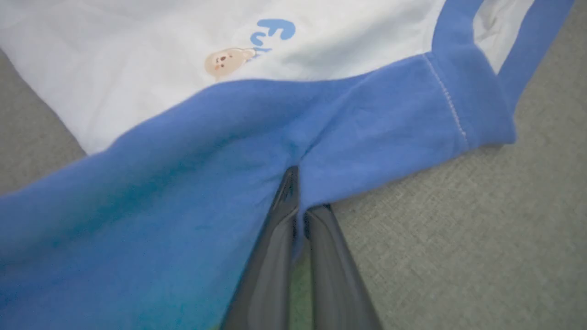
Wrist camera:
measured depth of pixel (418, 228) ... 85 millimeters.
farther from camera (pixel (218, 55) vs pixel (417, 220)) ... Pixel (218, 55).
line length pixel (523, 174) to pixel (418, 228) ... 55 millimeters.
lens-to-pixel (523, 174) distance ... 91 millimeters.
